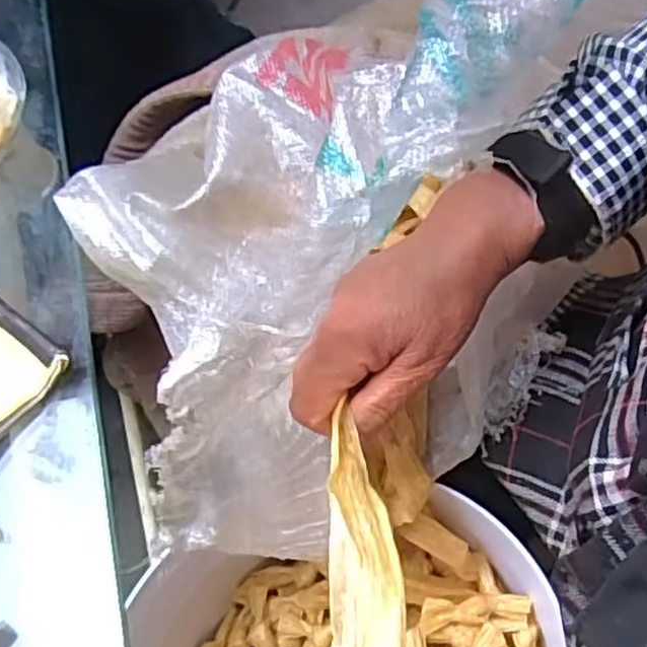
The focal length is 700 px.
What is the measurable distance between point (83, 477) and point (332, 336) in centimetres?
19.2

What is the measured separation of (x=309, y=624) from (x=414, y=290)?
0.344m

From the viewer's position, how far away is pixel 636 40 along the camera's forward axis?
1.101 ft

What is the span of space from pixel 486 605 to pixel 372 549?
256mm

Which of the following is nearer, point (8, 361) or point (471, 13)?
point (471, 13)

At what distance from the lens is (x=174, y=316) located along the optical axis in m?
0.436

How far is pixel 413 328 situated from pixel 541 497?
0.558ft

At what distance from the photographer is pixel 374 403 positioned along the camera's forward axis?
32.6cm

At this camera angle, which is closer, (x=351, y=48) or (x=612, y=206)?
(x=612, y=206)

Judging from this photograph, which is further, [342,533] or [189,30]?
[189,30]

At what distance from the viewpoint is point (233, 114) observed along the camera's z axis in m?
0.413

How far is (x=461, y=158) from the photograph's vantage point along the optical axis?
0.855 ft

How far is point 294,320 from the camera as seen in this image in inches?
11.49

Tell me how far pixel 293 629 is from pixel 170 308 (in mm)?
280

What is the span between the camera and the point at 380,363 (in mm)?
322

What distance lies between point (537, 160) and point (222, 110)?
7.27 inches

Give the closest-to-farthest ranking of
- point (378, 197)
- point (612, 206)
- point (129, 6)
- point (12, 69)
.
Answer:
1. point (378, 197)
2. point (612, 206)
3. point (12, 69)
4. point (129, 6)

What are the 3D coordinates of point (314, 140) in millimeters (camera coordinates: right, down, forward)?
(-2, -104, 407)

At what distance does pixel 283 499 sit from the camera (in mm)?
407

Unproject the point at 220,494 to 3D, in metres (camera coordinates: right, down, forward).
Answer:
(-0.051, 0.091, 0.384)

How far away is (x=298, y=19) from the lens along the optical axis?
1.292 metres

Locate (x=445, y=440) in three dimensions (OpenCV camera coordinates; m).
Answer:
(0.080, 0.075, 0.439)

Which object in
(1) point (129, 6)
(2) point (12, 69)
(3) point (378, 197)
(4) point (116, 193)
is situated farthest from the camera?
(1) point (129, 6)
